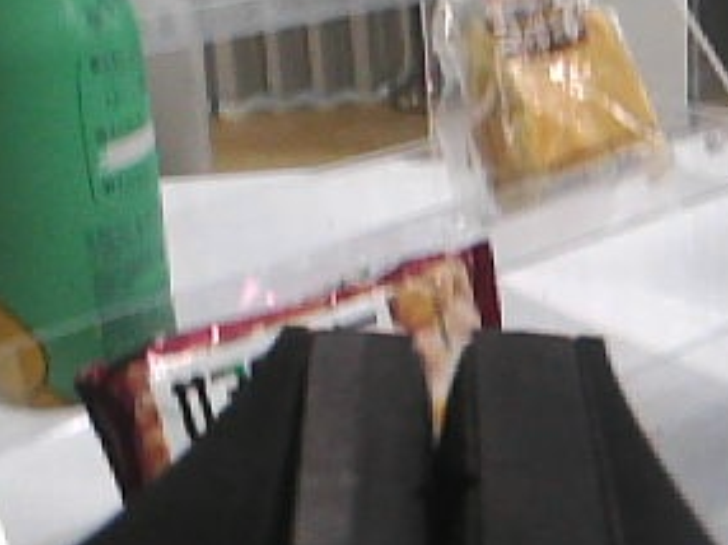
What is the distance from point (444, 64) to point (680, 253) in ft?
0.87

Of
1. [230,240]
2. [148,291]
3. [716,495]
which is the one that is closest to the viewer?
[148,291]

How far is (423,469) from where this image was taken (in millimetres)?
97

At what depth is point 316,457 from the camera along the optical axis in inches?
3.80

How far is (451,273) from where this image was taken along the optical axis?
16.15 inches

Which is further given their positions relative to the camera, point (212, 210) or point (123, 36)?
point (212, 210)

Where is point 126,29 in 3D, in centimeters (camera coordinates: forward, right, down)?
(37.3, -7.1, -7.3)

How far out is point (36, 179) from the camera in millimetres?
368

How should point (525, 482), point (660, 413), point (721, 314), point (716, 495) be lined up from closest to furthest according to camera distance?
point (525, 482)
point (716, 495)
point (660, 413)
point (721, 314)

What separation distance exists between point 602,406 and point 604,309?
58.1 centimetres

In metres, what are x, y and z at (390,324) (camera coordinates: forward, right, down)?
(0.394, 0.008, 0.016)

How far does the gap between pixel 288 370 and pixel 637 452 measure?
0.03 metres

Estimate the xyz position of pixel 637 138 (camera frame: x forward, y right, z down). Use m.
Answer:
(0.513, 0.114, -0.055)

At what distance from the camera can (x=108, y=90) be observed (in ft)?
1.21

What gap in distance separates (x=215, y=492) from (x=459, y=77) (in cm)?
44.4

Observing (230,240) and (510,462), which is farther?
(230,240)

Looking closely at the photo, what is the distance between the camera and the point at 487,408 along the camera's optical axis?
0.10 metres

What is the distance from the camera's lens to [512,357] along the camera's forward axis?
11.0 cm

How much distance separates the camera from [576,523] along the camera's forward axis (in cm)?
8.7

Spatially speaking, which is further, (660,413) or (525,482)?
(660,413)

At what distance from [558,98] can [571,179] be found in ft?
0.12

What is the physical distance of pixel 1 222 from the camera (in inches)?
14.71

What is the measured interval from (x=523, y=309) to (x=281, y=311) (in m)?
0.32
